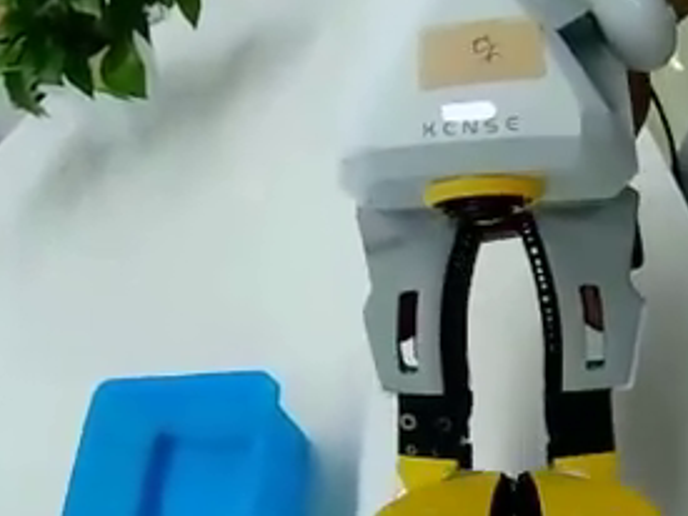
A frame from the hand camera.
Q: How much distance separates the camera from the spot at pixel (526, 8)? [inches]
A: About 3.7 inches
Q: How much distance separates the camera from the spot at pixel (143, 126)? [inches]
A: About 27.2 inches
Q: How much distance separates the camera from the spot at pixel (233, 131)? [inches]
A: About 22.4 inches
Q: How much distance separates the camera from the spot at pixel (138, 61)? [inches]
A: About 22.2 inches
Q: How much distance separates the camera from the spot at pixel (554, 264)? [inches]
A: About 5.9 inches
